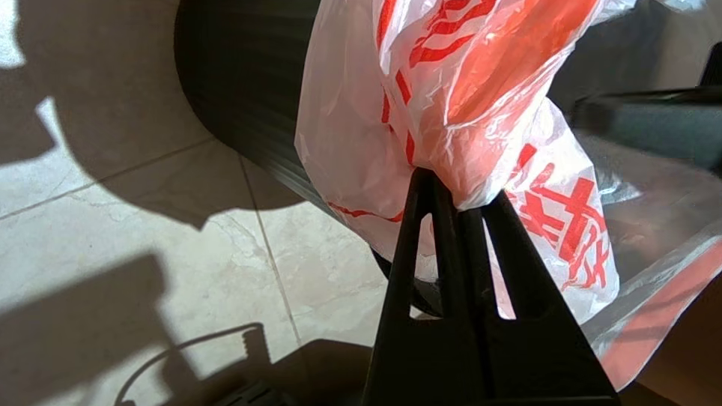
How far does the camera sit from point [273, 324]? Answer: 0.533 metres.
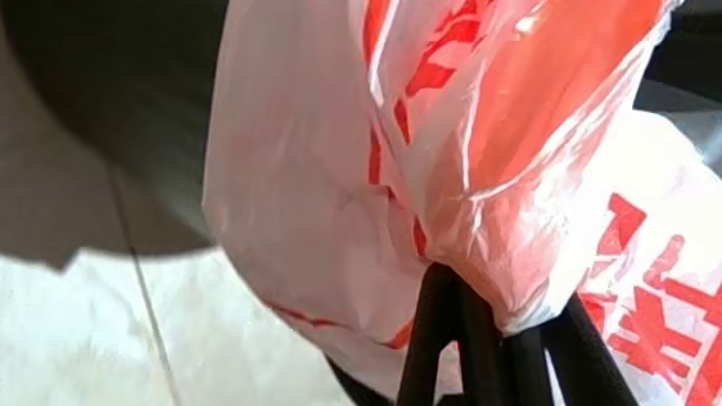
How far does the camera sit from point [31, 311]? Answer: 0.445 metres.
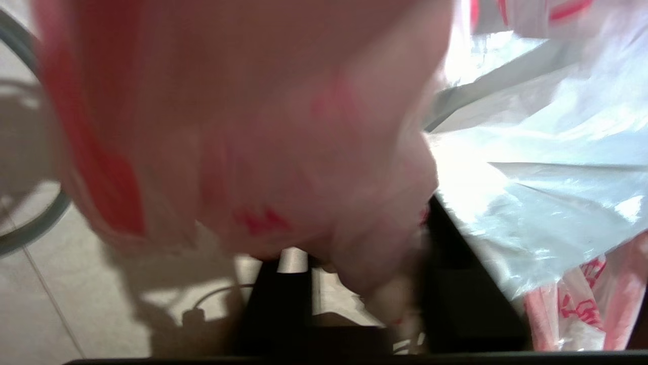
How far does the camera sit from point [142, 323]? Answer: 0.421 metres.
